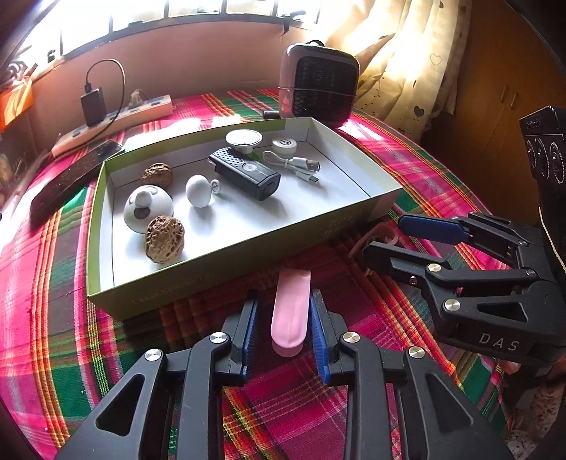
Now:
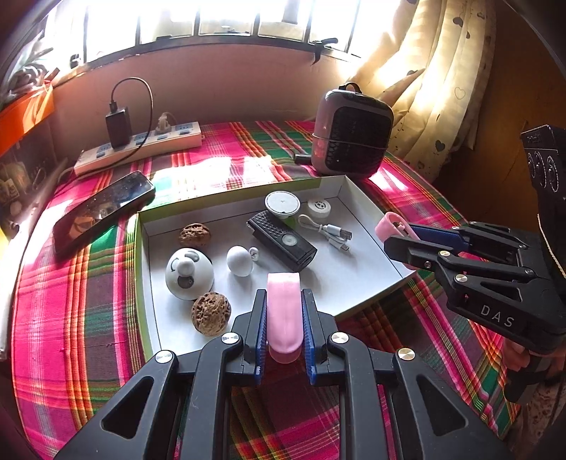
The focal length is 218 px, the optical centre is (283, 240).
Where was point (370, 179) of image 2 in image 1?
[342, 129]
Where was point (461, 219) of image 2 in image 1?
[443, 169]
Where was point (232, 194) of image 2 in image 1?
[194, 136]
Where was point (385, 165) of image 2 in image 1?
[359, 120]
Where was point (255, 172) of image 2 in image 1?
hidden
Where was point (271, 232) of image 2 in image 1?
[231, 162]
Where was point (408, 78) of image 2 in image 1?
[379, 42]
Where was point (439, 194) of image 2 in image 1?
[418, 147]
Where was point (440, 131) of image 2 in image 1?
[418, 97]
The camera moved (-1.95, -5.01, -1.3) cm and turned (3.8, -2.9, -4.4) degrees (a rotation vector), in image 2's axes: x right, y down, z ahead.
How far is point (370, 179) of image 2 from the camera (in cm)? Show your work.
Match in image 1: (342, 129)
Lens distortion: too large to triangulate
Depth by eye ≈ 34.2 cm
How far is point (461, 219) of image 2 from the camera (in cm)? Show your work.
Match in image 1: (443, 169)
Lens distortion: too large to triangulate
Depth by eye ≈ 32.1 cm
